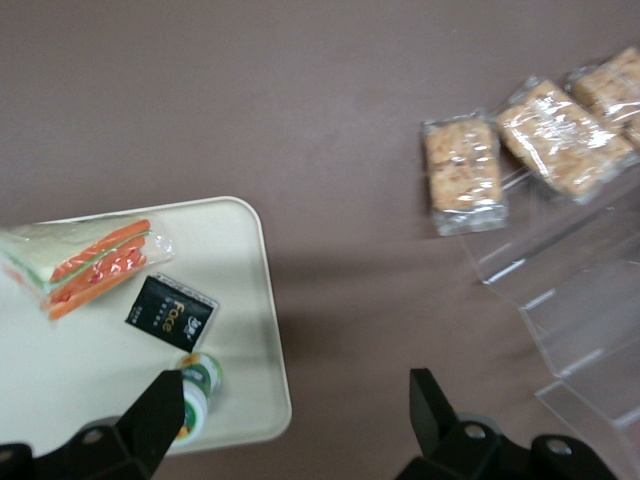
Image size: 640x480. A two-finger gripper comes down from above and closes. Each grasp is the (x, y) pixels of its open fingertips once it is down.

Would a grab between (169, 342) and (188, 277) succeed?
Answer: Yes

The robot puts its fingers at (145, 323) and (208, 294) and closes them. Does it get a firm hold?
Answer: No

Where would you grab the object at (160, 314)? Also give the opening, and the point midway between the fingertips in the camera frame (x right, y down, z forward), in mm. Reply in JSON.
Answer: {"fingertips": [[168, 347], [193, 273]], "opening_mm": 85, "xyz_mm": [-149, 73, 398]}

